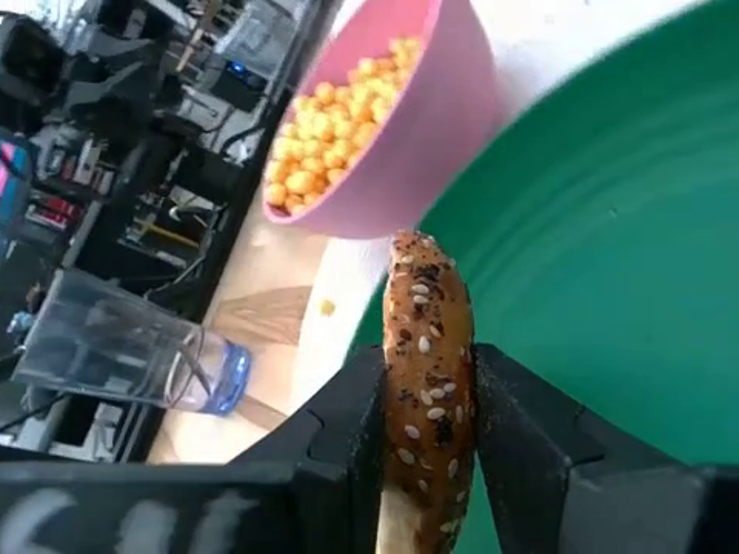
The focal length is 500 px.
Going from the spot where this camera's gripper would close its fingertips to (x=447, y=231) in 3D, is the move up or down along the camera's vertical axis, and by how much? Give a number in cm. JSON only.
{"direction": "up", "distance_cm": 3.9}

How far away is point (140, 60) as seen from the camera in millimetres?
393

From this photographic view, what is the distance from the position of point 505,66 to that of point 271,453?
0.28m

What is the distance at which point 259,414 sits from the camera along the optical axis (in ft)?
1.22

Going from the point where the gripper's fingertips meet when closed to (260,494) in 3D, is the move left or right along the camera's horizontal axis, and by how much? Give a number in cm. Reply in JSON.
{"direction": "left", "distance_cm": 1.9}

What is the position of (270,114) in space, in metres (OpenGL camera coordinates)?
(-0.130, 0.212, -0.652)

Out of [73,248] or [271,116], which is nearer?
[271,116]

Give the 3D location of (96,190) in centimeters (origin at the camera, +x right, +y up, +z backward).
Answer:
(-22.7, 7.2, -41.4)

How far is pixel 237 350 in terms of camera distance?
0.42m

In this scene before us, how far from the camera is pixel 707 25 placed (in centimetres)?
14.1

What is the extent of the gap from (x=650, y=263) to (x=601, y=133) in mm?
52

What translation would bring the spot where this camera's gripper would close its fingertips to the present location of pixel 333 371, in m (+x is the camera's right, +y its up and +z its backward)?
(-0.034, -0.039, -0.196)

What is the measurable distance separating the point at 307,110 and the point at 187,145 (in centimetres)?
31.1

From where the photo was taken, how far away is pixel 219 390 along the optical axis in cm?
39.9

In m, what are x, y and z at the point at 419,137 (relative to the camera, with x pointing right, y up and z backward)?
(0.021, 0.058, -0.209)

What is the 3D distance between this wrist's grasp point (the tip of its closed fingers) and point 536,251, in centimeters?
10.7

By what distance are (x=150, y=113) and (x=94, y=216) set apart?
70.2 centimetres

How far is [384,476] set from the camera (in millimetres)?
96

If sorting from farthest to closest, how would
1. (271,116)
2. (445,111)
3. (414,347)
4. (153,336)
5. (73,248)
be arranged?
(73,248) > (271,116) > (153,336) > (445,111) > (414,347)

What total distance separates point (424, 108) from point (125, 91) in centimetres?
30.1

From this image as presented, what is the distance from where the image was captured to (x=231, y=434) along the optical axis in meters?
0.40

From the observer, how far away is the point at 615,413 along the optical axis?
151 mm

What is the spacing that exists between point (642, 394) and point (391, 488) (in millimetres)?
92

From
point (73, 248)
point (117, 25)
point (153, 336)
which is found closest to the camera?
point (153, 336)

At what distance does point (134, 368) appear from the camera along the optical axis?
1.139ft

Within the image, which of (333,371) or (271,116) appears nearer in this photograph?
(333,371)

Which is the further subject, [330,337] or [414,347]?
[330,337]
